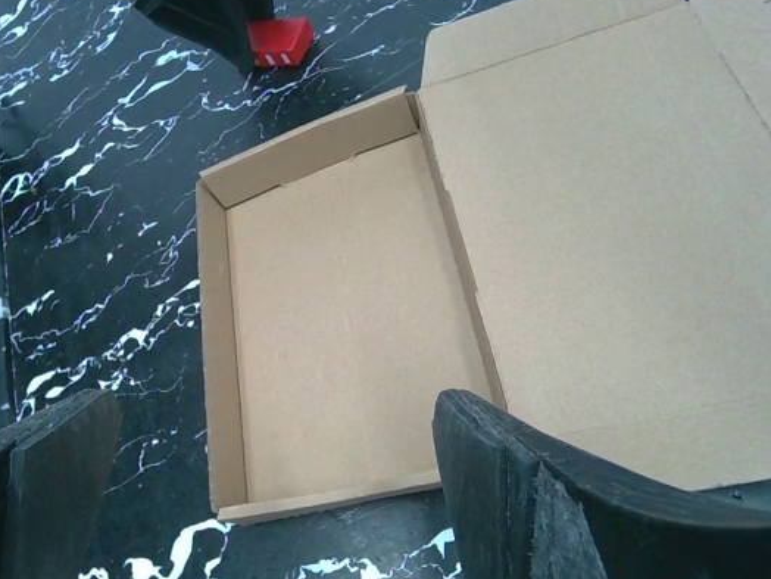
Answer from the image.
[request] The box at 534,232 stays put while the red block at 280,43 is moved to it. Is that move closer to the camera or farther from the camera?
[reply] closer
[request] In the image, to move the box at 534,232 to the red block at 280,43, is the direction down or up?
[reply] up
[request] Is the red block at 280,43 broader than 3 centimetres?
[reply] yes
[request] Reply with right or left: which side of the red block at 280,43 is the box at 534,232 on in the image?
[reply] right
